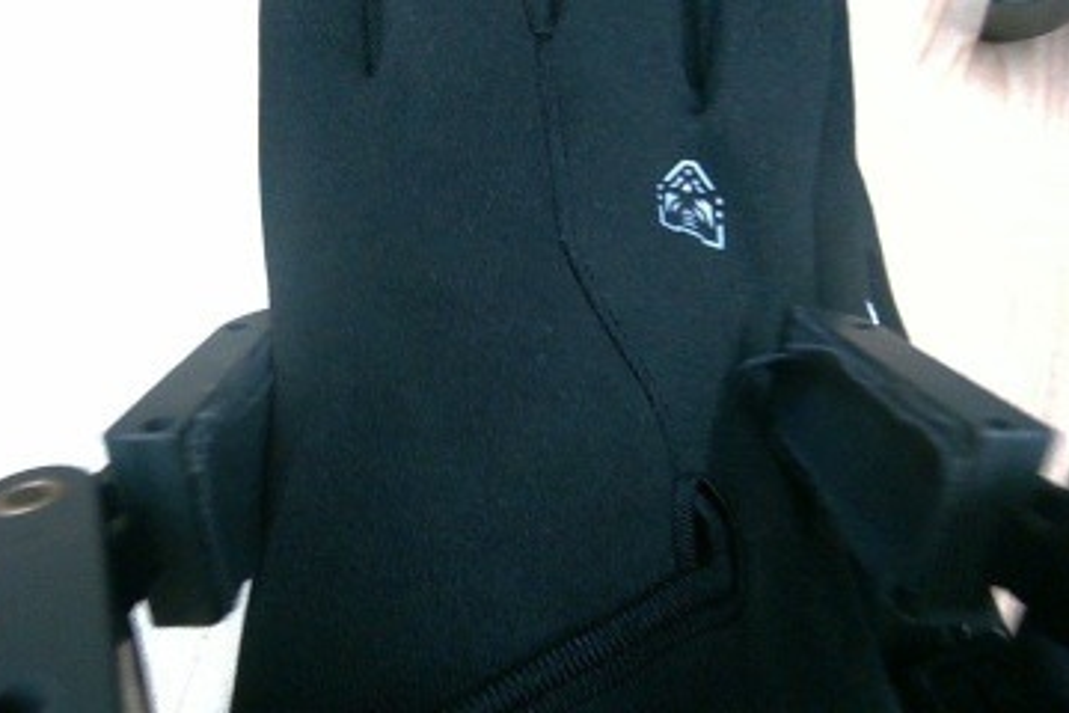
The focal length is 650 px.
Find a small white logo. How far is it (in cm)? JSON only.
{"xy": [693, 203], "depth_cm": 9.8}
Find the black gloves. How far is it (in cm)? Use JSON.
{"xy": [533, 372], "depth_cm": 8.7}
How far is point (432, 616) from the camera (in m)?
0.079
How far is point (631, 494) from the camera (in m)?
0.085
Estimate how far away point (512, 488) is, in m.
0.083
